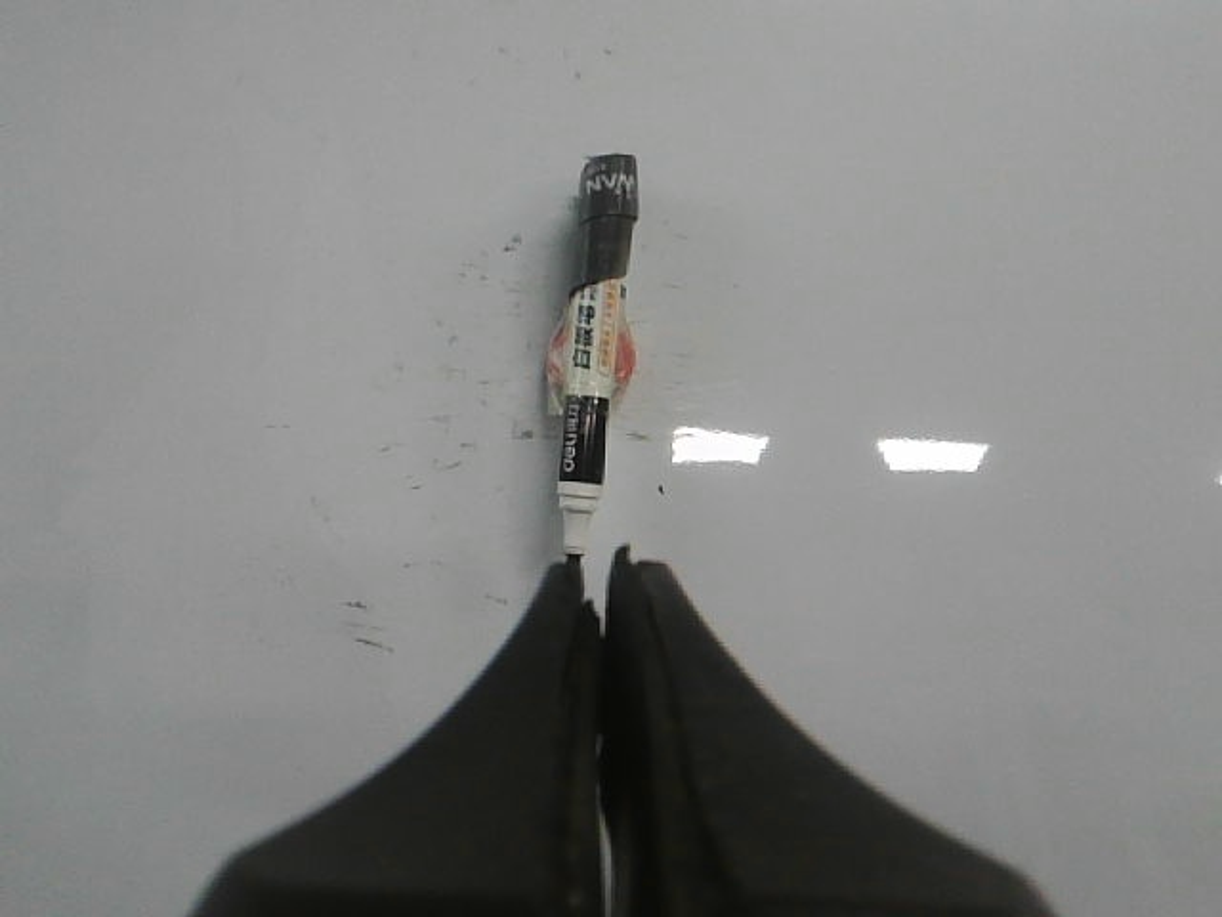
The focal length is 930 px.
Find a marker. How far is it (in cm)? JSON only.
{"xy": [592, 354], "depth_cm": 30.6}
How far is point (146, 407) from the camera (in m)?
0.327
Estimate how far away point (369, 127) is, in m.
0.340
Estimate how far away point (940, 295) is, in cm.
34.0
